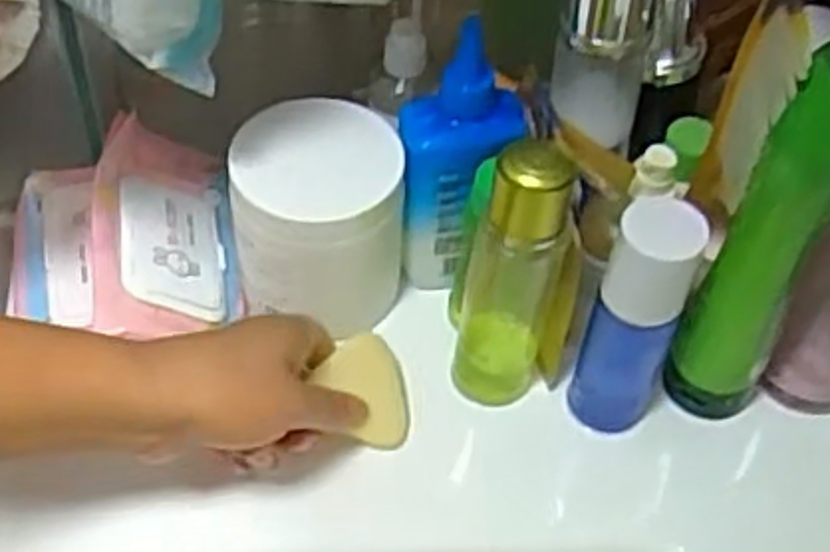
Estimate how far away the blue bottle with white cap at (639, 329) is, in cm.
55.2
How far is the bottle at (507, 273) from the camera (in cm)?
55.2
